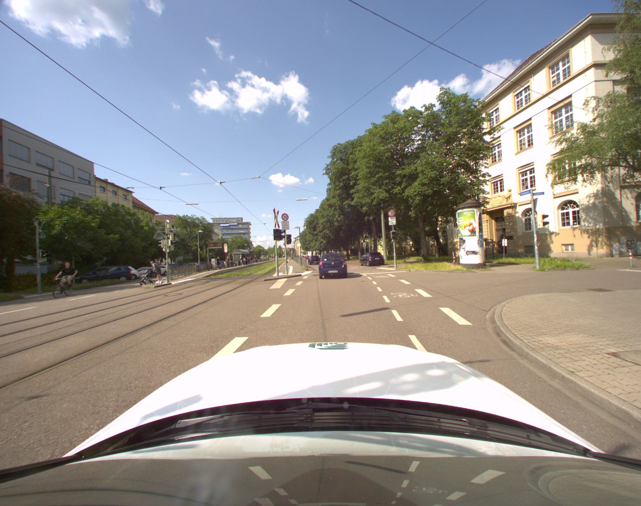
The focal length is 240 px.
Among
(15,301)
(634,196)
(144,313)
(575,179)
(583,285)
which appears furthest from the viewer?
(634,196)

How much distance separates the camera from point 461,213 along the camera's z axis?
615 inches

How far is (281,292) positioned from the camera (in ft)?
32.5

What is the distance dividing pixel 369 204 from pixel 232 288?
13.1 meters

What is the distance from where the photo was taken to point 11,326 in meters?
6.32

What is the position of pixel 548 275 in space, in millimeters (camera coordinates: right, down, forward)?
(10320, 1110, 11055)

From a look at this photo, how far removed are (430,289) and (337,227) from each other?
31.2 meters

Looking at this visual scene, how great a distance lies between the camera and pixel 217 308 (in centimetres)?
707

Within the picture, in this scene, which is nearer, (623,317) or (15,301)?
(623,317)

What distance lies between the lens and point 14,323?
22.1 ft

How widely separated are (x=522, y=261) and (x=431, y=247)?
34.9 meters

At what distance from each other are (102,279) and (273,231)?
1862 cm

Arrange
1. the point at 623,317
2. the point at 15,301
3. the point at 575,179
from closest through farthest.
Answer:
the point at 623,317 → the point at 15,301 → the point at 575,179

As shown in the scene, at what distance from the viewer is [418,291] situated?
891 cm

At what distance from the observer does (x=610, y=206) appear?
18.2 meters

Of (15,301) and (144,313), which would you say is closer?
(144,313)

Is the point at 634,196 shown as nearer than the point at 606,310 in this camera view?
No

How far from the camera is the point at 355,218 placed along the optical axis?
113 ft

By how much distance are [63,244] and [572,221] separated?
46.9 m

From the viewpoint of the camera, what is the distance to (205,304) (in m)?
8.09

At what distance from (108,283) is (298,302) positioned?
931 inches

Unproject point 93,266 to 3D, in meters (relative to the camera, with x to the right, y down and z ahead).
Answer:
(-26.99, 1.67, 27.96)

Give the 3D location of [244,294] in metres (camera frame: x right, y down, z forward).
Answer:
(-3.20, 1.69, 9.59)
